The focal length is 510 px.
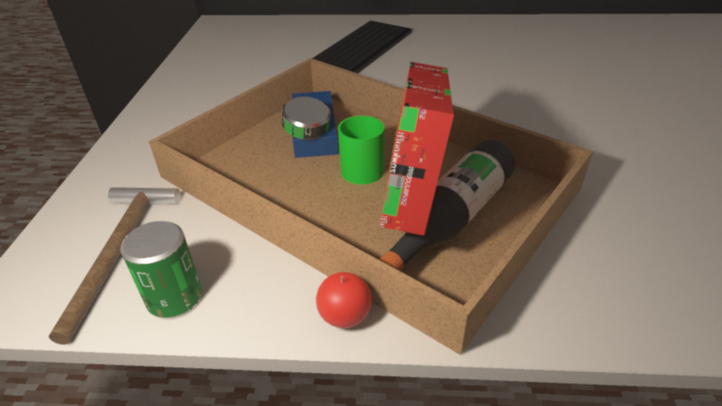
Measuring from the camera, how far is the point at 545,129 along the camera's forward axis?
99.6 cm

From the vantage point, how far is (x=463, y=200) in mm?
729

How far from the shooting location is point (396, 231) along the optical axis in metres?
0.779

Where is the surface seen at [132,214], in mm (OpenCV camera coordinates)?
(-353, 18, 793)

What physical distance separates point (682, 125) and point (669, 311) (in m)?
0.500

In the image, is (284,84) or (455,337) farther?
(284,84)

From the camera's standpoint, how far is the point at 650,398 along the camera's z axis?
1505mm

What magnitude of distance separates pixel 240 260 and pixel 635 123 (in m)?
0.793

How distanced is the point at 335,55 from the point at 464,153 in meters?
0.475

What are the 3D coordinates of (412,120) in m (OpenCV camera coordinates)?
(0.057, -0.092, 0.572)

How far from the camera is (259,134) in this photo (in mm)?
1002

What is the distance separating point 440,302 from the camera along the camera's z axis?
58.5cm

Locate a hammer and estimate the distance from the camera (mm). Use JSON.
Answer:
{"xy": [109, 254], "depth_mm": 729}

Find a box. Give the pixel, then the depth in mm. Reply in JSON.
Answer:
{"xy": [418, 148], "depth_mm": 587}

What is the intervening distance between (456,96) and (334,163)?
1.154 feet

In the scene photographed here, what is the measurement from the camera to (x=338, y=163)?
91.9 centimetres

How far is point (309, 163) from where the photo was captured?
3.028ft

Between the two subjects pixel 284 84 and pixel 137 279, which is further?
pixel 284 84

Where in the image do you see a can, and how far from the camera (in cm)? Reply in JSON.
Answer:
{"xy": [162, 268], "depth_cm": 61.0}
